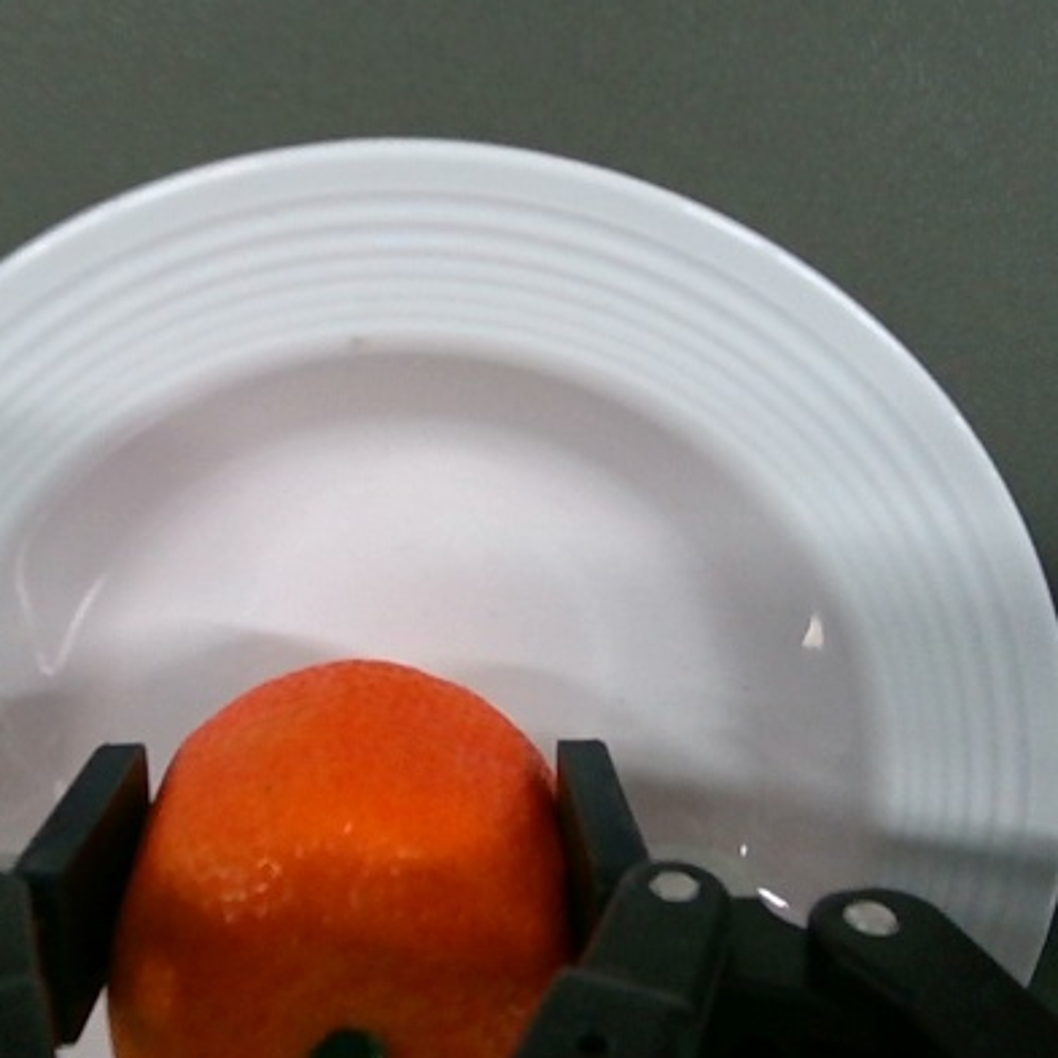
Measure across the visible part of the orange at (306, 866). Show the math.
Real span ~ 5.2 cm
Edges: (138, 866), (561, 866)
Apparent span = 561 - 138 = 423 px
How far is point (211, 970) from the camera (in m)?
0.115
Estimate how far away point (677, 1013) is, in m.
0.086
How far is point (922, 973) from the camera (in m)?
0.097
